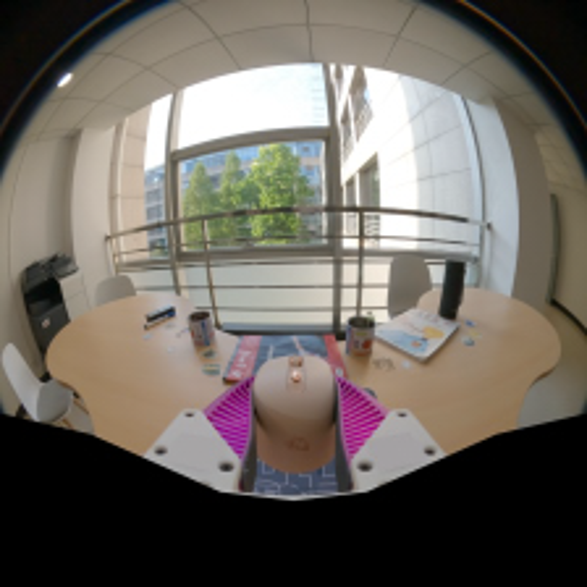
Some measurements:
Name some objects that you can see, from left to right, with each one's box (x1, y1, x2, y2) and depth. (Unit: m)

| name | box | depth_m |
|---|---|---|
| white chair | [94, 275, 136, 307] | 1.315 |
| metal mug | [189, 312, 215, 346] | 0.597 |
| metal mug | [346, 317, 375, 356] | 0.531 |
| open book | [375, 309, 459, 362] | 0.611 |
| white chair | [388, 254, 432, 317] | 1.413 |
| black cylindrical bottle | [438, 259, 466, 320] | 0.670 |

